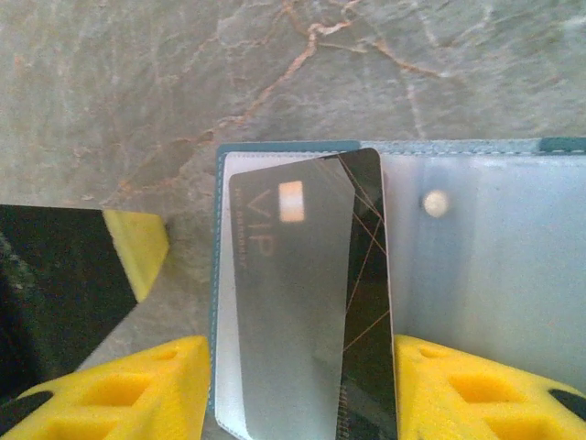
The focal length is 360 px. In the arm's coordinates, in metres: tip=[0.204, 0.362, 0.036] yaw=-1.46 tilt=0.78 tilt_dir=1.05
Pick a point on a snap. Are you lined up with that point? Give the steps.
Snap: pixel (437, 203)
Spot straight below the gripper: (321, 339)
Error right in the picture ≈ 0.029 m
Error up in the picture ≈ 0.039 m
Picture right, in the arm's axes = (cos(yaw), sin(yaw)) = (cos(-1.46), sin(-1.46)) = (0.111, -0.994)
Picture up, in the arm's axes = (-sin(yaw), cos(yaw)) = (0.994, 0.111)
Move = error right × picture right + error up × picture up = 0.029 × (0.111, -0.994) + 0.039 × (0.994, 0.111) = (0.042, -0.024) m
Target = tip + move = (0.204, 0.362) + (0.042, -0.024) = (0.246, 0.338) m
Distance to move = √(0.042² + (-0.024)²) = 0.048 m
Lined up (within 0.02 m)? 0.048 ≥ 0.02, so no
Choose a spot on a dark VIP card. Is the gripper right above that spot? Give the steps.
Dark VIP card: pixel (302, 293)
Spot straight below the gripper: (321, 339)
Error right in the picture ≈ -0.007 m
Error up in the picture ≈ 0.012 m
Picture right, in the arm's axes = (cos(yaw), sin(yaw)) = (cos(-1.46), sin(-1.46)) = (0.111, -0.994)
Picture up, in the arm's axes = (-sin(yaw), cos(yaw)) = (0.994, 0.111)
Move = error right × picture right + error up × picture up = -0.007 × (0.111, -0.994) + 0.012 × (0.994, 0.111) = (0.011, 0.008) m
Target = tip + move = (0.204, 0.362) + (0.011, 0.008) = (0.215, 0.370) m
Distance to move = √(0.011² + 0.008²) = 0.014 m
Lined up (within 0.02 m)? 0.014 < 0.02, so yes
